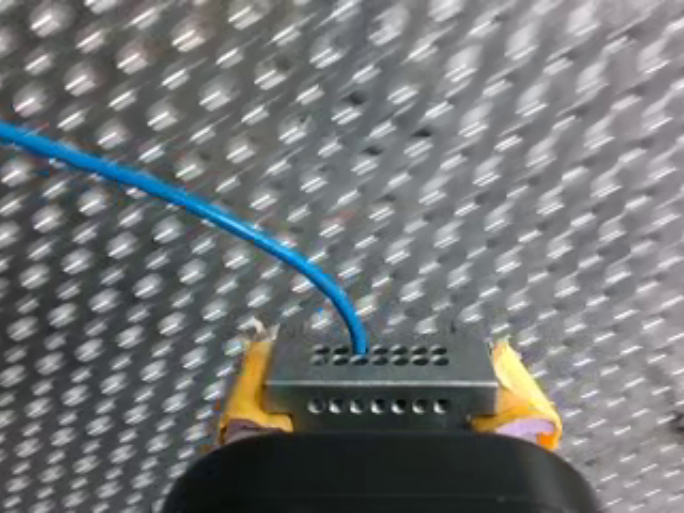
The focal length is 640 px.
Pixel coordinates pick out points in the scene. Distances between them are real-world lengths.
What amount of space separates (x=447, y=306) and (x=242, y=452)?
0.625 feet

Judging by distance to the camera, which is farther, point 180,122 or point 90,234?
point 90,234

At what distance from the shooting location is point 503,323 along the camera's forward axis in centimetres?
26.9

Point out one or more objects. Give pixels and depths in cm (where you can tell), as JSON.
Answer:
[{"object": "perforated table", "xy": [605, 161], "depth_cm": 23.1}, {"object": "blue cable", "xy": [178, 201]}]

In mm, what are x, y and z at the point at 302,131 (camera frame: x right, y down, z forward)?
(-14, -44, 229)

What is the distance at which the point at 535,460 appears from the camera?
8.2 centimetres

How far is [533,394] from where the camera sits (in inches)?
4.57

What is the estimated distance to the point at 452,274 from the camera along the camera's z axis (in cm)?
25.8

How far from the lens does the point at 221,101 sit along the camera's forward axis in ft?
0.735

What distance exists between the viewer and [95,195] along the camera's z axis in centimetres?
24.3

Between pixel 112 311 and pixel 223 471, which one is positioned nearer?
pixel 223 471

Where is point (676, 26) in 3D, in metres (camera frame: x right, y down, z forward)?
(0.108, -0.074, 0.206)

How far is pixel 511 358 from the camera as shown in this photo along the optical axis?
125mm

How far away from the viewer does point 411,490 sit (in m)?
0.077

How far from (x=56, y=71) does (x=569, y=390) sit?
0.242 m

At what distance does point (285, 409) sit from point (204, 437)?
8.32 inches

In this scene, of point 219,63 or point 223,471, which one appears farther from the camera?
point 219,63

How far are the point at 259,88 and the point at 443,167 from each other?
2.76 inches
